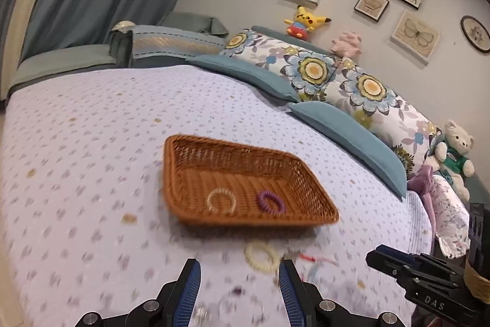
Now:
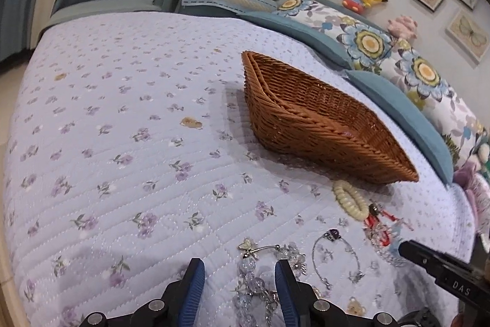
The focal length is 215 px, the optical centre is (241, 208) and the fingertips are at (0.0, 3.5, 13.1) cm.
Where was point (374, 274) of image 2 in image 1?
[280, 315]
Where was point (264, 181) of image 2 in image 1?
[181, 259]
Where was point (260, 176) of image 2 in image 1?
[178, 255]
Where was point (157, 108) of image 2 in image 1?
[105, 208]
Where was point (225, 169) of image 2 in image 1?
[151, 257]
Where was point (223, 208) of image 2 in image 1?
[147, 288]
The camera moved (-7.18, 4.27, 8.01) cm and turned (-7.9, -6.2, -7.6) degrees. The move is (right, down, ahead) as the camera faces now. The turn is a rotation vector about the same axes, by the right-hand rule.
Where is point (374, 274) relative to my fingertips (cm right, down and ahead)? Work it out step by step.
Match in image 1: (280, 315)
Lens distortion: too large to triangulate
Depth by eye ≈ 17.6 cm
Right of the camera ≈ 13.2 cm
Down from the camera ≈ 6.6 cm
From the fingertips = (right, down, depth) − fingertips = (13.2, 6.6, 17.6) − (0.0, 3.5, 13.1) = (13.2, 3.1, 4.5) cm
Between the fingers? no
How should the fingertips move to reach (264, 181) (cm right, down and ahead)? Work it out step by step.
Match in image 1: (181, 259)
Lens distortion: too large to triangulate
Depth by eye ≈ 18.8 cm
Right of the camera = (x − centre x) × depth ÷ focal length = (264 − 241) × 18.8 ÷ 215 = 2.0 cm
Down from the camera = (y − centre y) × depth ÷ focal length = (181 − 208) × 18.8 ÷ 215 = -2.4 cm
From the fingertips = (right, down, depth) − fingertips = (2.0, -2.4, 18.8) − (0.0, 3.5, 13.1) = (2.0, -5.9, 5.7) cm
Between the fingers? no
